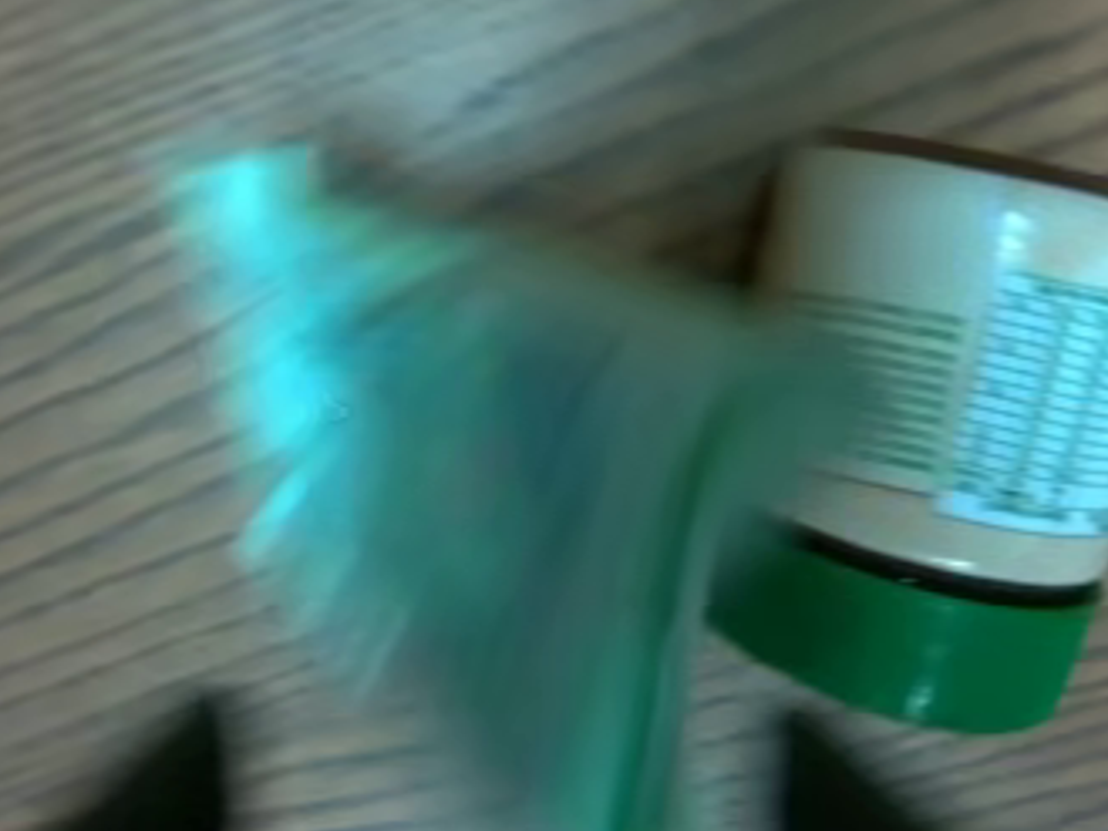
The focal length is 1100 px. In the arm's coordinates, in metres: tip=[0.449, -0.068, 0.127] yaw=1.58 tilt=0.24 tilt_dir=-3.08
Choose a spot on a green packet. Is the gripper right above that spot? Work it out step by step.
Green packet: pixel (533, 422)
Spot straight below the gripper: (524, 406)
Gap right in the image ≈ 0.002 m
Gap up in the image ≈ -0.003 m
Image right, in the arm's axes = (cos(yaw), sin(yaw)) = (cos(1.58), sin(1.58)) = (-0.009, 1.000)
Image up, in the arm's axes = (-sin(yaw), cos(yaw)) = (-1.000, -0.009)
Move = gap right × image right + gap up × image up = 0.002 × (-0.009, 1.000) + (-0.003) × (-1.000, -0.009) = (0.003, 0.002) m
New position = tip + move = (0.449, -0.068) + (0.003, 0.002) = (0.452, -0.066) m
Length of the move = √(0.003² + 0.002²) = 0.004 m
Lined up (within 0.02 m)? 0.004 < 0.02, so yes
